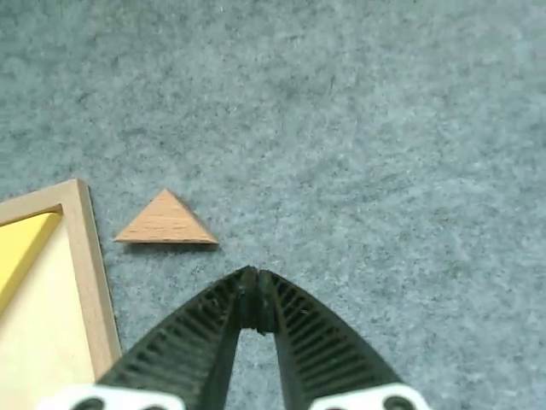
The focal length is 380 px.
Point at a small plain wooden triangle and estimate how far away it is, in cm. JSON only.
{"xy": [165, 221], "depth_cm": 17.3}
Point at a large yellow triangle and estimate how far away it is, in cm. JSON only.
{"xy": [23, 238], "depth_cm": 18.1}
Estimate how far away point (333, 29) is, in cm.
19.0
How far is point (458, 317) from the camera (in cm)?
16.1
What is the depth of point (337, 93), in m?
0.184
